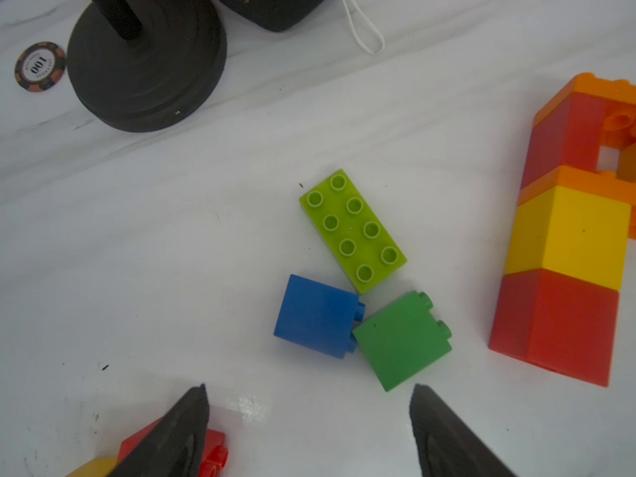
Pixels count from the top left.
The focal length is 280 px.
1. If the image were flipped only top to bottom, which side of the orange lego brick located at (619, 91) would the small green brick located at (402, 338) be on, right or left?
Left.
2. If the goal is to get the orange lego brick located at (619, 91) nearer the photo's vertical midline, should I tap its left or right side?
Right.
